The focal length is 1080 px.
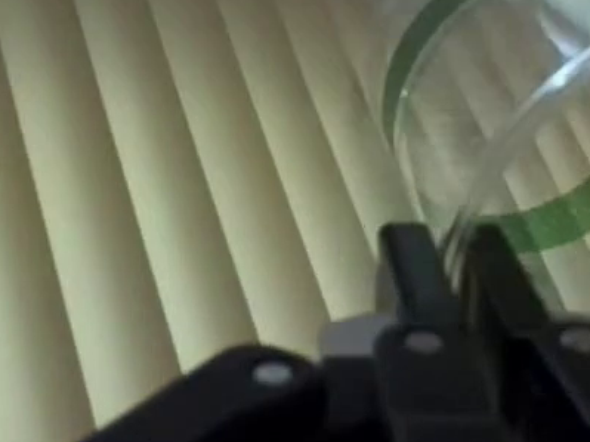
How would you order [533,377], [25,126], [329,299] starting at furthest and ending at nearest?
[329,299]
[25,126]
[533,377]

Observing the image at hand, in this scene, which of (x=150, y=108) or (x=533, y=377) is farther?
(x=150, y=108)

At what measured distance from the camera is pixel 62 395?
18.6 cm

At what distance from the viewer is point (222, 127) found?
24.0 cm

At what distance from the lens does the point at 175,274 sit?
21.4 centimetres

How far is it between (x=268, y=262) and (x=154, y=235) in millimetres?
26

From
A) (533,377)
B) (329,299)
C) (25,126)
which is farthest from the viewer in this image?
(329,299)

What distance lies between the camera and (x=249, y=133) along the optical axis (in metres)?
0.242

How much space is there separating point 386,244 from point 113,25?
10.2cm

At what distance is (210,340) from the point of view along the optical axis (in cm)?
20.9

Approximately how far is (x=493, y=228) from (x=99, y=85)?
102 millimetres

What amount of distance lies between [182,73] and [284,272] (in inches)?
2.09

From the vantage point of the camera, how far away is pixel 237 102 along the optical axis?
0.244 metres

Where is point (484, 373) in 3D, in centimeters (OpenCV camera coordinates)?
(2.1, 1.7, 12.3)

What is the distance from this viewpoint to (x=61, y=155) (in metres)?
0.211

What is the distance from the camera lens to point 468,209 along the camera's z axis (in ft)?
0.561

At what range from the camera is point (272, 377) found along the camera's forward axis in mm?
119

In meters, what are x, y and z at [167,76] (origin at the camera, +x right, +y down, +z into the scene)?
(-0.028, -0.032, 0.238)

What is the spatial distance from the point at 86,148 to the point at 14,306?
0.040m

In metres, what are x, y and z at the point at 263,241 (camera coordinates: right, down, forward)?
(-0.007, 0.004, 0.229)

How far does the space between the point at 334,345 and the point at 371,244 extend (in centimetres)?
10.5

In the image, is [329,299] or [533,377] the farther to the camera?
[329,299]

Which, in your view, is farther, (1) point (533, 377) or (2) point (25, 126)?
(2) point (25, 126)
